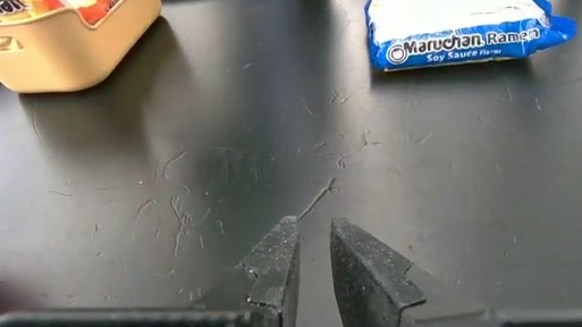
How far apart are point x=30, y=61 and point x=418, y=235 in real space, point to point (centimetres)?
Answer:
About 34.3 cm.
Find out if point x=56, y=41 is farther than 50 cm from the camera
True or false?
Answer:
false
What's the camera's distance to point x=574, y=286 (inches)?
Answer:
About 6.3 in.
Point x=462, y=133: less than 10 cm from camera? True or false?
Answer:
false
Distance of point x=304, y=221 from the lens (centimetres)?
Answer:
Maybe 20.6 cm.
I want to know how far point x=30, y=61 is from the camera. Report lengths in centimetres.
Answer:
About 31.5 cm.
